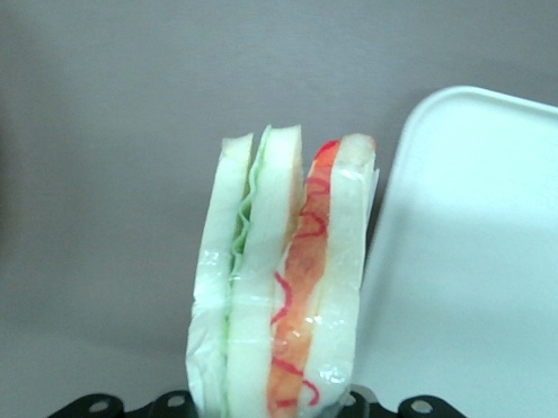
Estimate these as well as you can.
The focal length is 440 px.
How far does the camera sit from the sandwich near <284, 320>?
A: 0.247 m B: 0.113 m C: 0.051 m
B
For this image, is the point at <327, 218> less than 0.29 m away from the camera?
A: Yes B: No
A
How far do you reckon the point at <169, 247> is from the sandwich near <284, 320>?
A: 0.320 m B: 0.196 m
B
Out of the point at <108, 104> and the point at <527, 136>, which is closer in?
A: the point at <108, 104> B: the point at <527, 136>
B
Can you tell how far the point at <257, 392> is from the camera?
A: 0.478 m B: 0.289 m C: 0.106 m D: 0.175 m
C
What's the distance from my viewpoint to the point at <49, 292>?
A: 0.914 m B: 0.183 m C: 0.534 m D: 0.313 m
D
